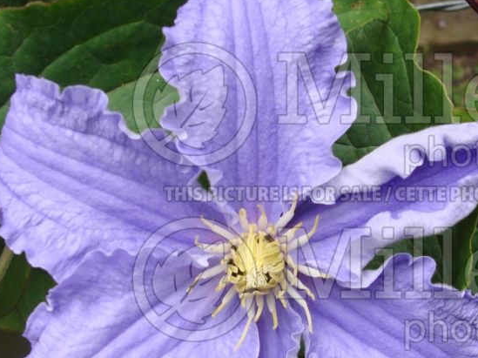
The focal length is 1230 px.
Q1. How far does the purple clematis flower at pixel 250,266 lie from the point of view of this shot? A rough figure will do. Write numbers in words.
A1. Twenty-nine centimetres.

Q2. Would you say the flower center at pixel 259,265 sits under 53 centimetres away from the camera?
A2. Yes.

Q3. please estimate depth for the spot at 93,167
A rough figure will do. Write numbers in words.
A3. Twenty-eight centimetres.

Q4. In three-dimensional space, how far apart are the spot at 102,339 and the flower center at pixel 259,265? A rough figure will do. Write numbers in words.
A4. Four centimetres.

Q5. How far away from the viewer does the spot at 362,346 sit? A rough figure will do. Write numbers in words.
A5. Twenty-nine centimetres.

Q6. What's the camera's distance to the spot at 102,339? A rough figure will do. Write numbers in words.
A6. Twenty-eight centimetres.

